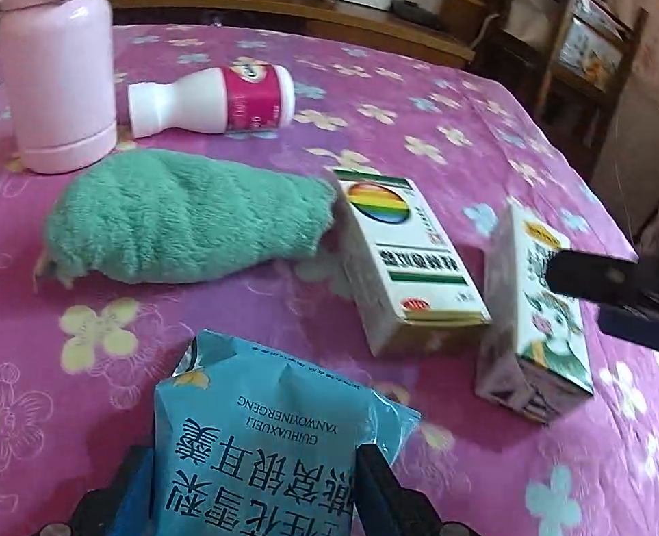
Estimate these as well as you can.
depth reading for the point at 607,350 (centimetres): 23
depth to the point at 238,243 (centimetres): 17
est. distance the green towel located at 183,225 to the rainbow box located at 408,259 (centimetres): 10
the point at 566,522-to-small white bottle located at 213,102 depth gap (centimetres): 11
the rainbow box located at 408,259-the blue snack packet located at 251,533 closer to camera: blue snack packet
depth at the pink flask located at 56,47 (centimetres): 17
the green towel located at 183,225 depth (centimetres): 15
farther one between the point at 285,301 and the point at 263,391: point at 285,301
